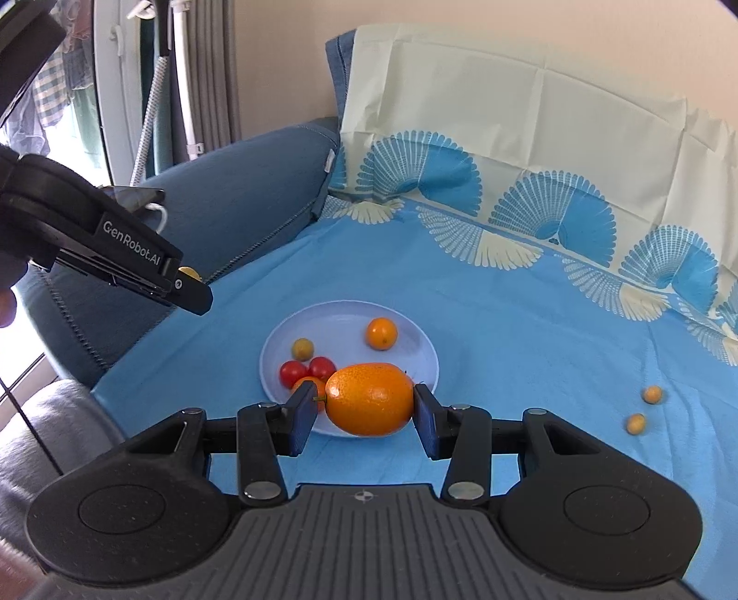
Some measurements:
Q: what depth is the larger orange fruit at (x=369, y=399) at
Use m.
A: 0.12m
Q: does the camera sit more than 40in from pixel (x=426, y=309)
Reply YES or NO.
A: NO
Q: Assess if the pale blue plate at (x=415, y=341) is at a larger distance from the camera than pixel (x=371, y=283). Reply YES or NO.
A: NO
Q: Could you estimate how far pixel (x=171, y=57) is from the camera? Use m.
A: 0.55m
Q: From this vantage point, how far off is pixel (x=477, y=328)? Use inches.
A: 18in
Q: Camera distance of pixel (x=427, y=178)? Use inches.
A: 25in
